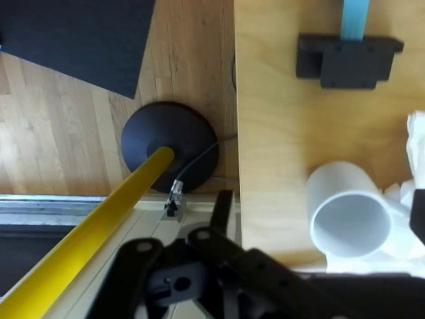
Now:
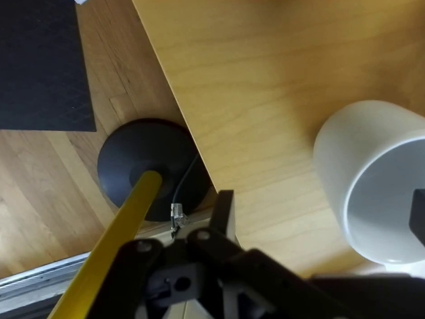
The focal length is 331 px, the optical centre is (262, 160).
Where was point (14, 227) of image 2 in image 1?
[32, 154]
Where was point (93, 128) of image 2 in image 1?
[132, 96]
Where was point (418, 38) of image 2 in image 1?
[390, 137]
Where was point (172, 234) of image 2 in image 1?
[166, 206]
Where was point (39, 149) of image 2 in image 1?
[80, 97]
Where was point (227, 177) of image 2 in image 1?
[248, 178]
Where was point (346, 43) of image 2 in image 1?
[347, 126]
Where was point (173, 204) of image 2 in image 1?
[176, 180]
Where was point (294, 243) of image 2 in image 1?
[275, 234]
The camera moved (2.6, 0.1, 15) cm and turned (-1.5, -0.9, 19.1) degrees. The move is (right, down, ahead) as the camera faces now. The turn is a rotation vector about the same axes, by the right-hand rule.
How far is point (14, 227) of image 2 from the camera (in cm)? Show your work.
Same point in image 1: (32, 154)
Lens distortion: small
With the camera's turn undone = (32, 154) rotated by (1.5, 0.9, -19.1) degrees = (49, 219)
Shift in x = 49 − 14 = 35 px
Pixels from centre = 49 − 262 = -213 px
Depth = (focal length × move right − pixels from centre × move ahead) ÷ shift = (331 × 2.6 − (-213) × 15) ÷ 35 = (860.6 − (-3195)) ÷ 35 = 4055.6 ÷ 35 = 115.9 cm
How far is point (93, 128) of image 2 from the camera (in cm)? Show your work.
Same point in image 1: (132, 96)
Lens distortion: small
With the camera's turn undone = (132, 96) rotated by (1.5, 0.9, -19.1) degrees = (122, 133)
Shift in x = 122 − 93 = 29 px
Pixels from centre = 122 − 262 = -140 px
Depth = (focal length × move right − pixels from centre × move ahead) ÷ shift = (331 × 2.6 − (-140) × 15) ÷ 29 = (860.6 − (-2100)) ÷ 29 = 2960.6 ÷ 29 = 102.1 cm
